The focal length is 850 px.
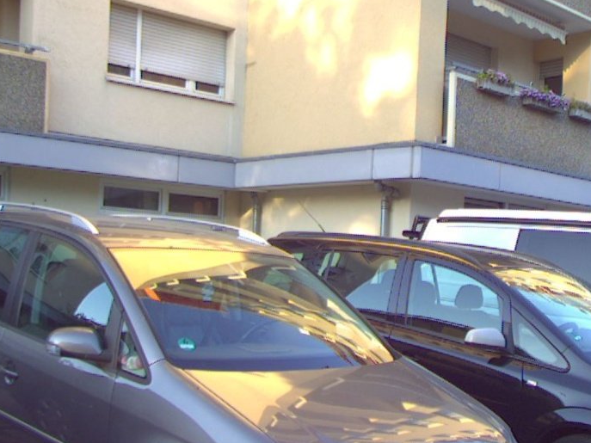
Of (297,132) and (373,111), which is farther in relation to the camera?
(297,132)

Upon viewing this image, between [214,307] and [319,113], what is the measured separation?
9132 mm

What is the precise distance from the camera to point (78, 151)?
41.2 ft

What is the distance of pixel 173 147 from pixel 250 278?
34.0 feet

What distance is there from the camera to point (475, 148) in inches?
476

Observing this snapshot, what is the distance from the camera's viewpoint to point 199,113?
1472 cm

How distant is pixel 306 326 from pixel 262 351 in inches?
25.2

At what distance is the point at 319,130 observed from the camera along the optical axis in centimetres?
1390

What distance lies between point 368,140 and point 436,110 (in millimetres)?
1109

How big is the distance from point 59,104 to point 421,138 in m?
5.55

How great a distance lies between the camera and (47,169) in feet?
42.9

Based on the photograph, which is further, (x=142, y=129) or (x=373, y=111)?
(x=142, y=129)

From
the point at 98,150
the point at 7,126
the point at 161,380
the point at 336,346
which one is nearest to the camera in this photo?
the point at 161,380

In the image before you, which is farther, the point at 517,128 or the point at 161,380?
the point at 517,128

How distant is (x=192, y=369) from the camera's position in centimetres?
341

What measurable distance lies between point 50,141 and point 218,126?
3.46 meters

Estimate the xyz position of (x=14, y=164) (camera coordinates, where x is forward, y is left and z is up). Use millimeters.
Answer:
(12791, 4223, 809)

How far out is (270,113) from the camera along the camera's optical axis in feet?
48.7

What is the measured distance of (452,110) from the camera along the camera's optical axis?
12.5m

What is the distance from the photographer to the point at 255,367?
3.45 m

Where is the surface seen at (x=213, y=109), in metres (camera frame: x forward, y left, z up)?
(14.92, 1.43, 1.84)

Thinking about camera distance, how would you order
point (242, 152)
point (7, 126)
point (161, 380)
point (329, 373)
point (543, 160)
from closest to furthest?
1. point (161, 380)
2. point (329, 373)
3. point (7, 126)
4. point (543, 160)
5. point (242, 152)

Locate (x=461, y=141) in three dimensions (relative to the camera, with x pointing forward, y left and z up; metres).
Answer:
(12.60, -2.41, 1.10)
